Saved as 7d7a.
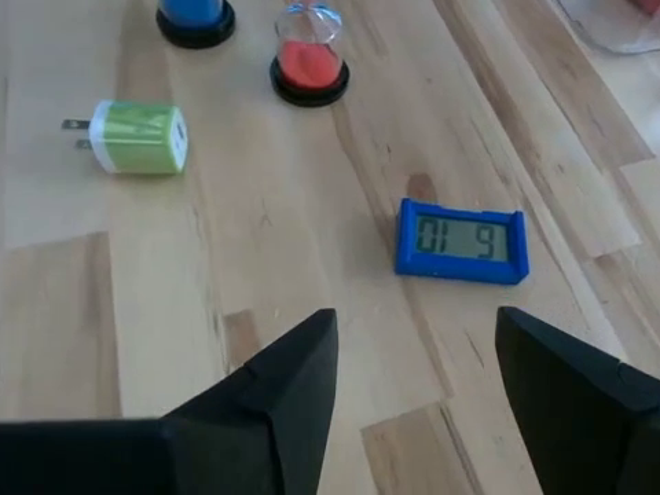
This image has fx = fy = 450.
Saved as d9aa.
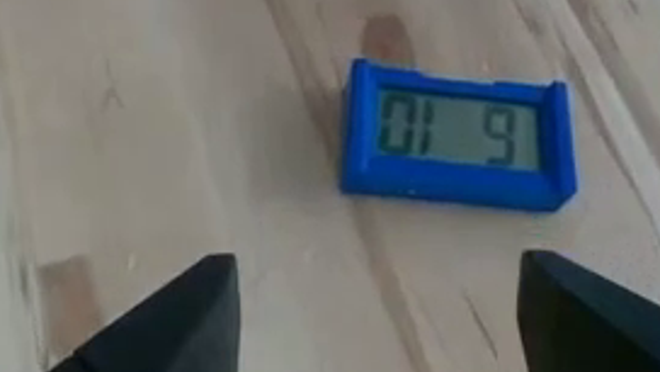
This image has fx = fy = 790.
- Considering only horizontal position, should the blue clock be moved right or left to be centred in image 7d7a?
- Left
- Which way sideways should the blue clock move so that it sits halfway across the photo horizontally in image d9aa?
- Left
